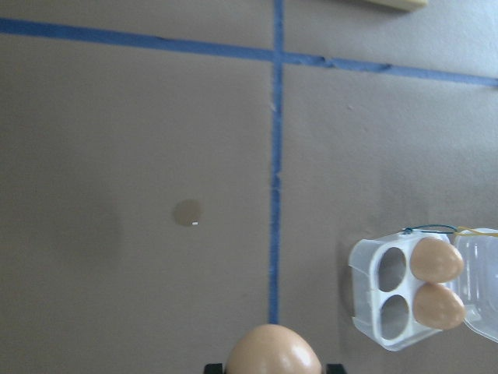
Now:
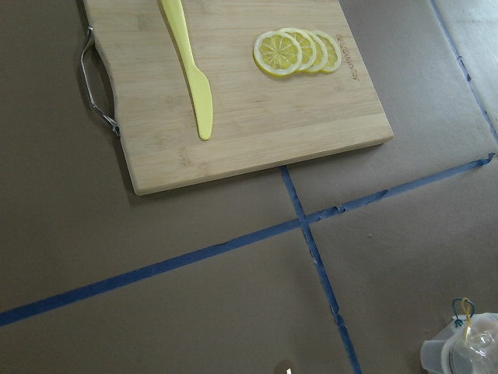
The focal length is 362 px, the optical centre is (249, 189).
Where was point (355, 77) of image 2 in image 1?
out of view
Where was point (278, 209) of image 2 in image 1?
[251, 28]
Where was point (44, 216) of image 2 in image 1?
out of view
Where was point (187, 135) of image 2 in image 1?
out of view
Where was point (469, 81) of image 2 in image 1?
out of view
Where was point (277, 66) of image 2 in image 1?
out of view
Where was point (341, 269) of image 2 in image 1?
[300, 129]
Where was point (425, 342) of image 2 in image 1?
[362, 240]
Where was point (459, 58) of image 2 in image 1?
out of view
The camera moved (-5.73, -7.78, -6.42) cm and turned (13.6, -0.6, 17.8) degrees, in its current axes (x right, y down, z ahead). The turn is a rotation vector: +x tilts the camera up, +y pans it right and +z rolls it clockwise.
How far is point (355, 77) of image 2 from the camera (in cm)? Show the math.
In image 1: out of view, so can't triangulate
Depth by eye ≈ 46.5 cm
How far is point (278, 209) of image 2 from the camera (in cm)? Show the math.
In image 1: (251, 28)
Lens distortion: small
Corrected for the turn = (251, 28) rotated by (-13.6, 0.6, -17.8) degrees = (221, 127)
Parallax in y = 127 - 209 = -82 px
Pixels from centre = 127 - 189 = -62 px
Depth = (focal length * move down - pixels from centre * move ahead) / parallax = (362 * (-7.78) - (-62) * (-6.42)) / (-82) = (-2816.36 - 398.04) / (-82) = -3214.4 / (-82) = 39.2 cm
